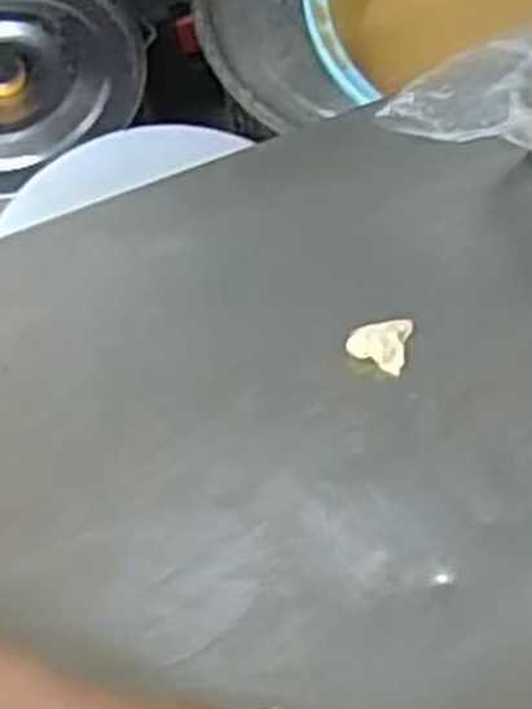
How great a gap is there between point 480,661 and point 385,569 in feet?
0.200

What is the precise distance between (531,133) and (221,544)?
0.797 feet

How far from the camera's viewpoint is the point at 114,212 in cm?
57.3

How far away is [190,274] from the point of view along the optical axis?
55.5cm

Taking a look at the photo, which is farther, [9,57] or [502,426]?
[9,57]

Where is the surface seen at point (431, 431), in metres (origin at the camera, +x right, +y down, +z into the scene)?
(0.081, 0.038, 0.490)

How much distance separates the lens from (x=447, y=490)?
1.545 ft

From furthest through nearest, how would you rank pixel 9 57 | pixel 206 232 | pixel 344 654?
pixel 9 57, pixel 206 232, pixel 344 654

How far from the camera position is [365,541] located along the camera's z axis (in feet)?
1.528

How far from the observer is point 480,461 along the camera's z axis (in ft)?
1.568

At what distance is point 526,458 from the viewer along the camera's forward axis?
477 mm

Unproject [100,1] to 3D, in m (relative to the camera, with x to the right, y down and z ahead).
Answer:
(-0.189, -0.404, 1.266)

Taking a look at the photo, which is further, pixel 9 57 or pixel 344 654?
pixel 9 57

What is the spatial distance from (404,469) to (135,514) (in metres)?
0.132

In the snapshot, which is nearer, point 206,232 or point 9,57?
point 206,232

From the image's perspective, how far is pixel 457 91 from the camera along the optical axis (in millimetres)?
517

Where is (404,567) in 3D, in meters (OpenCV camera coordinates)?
(0.064, 0.099, 0.458)

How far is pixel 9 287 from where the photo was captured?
56.4cm

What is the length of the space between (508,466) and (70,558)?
0.701 ft

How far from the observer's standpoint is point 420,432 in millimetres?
490

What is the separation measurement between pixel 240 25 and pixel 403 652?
882 mm

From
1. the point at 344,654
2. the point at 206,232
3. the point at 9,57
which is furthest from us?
the point at 9,57

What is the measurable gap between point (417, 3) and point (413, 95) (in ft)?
2.126
